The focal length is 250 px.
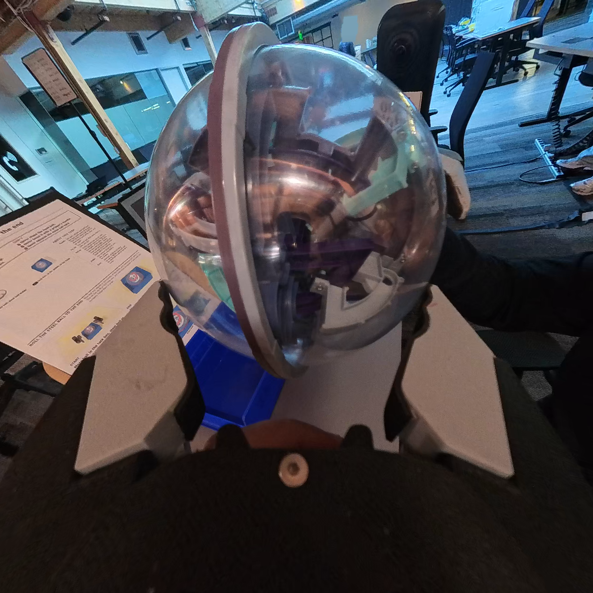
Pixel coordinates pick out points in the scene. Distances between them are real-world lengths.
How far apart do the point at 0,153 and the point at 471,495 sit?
7.930m

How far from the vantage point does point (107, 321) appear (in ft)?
1.595

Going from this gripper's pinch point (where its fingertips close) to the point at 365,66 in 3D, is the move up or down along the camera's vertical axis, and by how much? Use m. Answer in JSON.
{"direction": "up", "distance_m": 0.079}

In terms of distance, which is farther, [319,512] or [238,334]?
[238,334]

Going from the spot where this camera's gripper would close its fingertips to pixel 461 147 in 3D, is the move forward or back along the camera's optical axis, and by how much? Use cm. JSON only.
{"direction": "forward", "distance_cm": 153.3}

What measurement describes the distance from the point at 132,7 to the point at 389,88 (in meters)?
8.220

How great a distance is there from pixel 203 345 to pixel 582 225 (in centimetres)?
238.2

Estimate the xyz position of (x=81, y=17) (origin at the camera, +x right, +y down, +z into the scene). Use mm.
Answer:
(-4182, -5419, 4837)

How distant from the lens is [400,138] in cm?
9.7

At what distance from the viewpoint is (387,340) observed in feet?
1.697

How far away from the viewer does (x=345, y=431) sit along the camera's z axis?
0.418 metres

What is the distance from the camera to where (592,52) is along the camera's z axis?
1618mm

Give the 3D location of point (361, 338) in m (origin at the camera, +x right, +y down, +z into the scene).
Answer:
(0.028, 0.018, 0.107)

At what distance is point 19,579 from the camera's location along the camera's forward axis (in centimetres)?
4.0

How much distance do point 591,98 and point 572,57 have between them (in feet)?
5.248

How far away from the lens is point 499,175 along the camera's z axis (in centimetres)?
234.0

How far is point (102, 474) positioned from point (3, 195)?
24.948 ft

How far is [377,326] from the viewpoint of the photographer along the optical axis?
0.349 feet

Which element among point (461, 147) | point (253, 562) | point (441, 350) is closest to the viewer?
point (253, 562)

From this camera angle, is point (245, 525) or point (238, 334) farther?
point (238, 334)

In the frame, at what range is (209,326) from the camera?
0.108 metres

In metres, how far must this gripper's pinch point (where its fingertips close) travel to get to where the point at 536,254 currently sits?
2.049

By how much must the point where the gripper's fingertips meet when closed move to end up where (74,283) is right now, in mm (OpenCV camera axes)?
(-433, -11, 333)

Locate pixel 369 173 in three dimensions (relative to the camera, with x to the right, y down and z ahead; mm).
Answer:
(27, -46, 93)

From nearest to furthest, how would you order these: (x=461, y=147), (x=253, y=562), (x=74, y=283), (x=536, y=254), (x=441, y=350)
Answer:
(x=253, y=562) → (x=441, y=350) → (x=74, y=283) → (x=536, y=254) → (x=461, y=147)

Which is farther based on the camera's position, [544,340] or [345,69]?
[544,340]

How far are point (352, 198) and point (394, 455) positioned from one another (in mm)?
79
